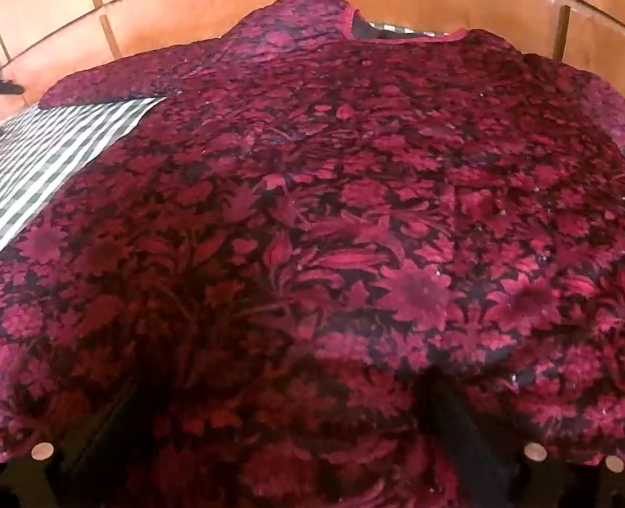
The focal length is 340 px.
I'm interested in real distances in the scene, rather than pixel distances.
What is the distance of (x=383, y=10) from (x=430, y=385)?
50.3 centimetres

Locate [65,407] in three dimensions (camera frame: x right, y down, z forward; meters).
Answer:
(-0.095, 0.057, 0.093)

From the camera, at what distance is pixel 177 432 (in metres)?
0.095

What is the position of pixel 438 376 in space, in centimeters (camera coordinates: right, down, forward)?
(4.5, 4.2, 10.6)

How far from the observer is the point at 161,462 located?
0.087 metres

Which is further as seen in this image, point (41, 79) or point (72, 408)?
point (41, 79)

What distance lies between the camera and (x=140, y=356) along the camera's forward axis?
0.371ft

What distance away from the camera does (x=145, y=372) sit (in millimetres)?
110

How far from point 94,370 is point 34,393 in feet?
0.108

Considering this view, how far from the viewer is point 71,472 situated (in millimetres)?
54

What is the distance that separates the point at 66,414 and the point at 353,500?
0.360ft

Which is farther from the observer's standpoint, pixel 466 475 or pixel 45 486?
pixel 466 475

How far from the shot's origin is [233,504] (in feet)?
0.259

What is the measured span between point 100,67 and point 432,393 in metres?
0.606

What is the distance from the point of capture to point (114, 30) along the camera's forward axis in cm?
44.9

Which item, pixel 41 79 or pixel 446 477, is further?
pixel 41 79

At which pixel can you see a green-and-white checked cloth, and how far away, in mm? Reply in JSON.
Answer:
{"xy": [14, 183], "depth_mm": 215}

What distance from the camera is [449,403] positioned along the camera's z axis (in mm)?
91
